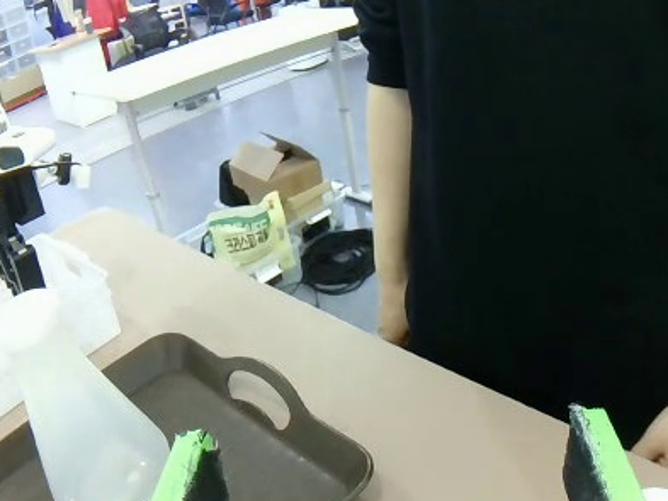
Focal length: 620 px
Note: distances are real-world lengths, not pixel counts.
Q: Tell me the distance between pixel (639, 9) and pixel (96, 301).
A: ~54.6 cm
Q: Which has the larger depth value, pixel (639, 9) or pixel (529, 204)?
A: pixel (529, 204)
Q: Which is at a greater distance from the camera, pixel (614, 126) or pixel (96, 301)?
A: pixel (96, 301)
